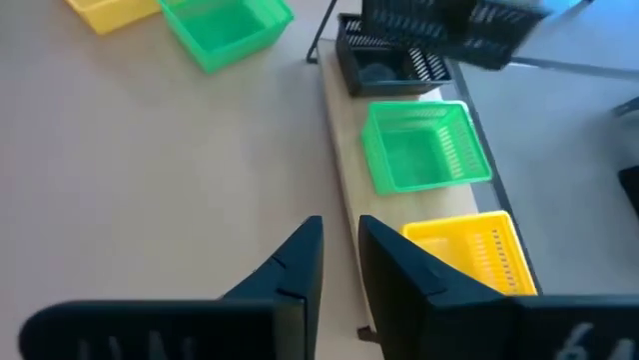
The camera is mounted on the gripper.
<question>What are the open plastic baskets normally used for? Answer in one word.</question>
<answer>Storage</answer>
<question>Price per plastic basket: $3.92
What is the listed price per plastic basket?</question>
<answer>The listed price is $3.92 per plastic basket.</answer>
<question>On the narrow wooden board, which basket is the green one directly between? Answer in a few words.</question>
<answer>The black and yellow baskets</answer>
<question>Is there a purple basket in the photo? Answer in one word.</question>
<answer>No</answer>
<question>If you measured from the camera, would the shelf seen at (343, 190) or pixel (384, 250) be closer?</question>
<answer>pixel (384, 250)</answer>
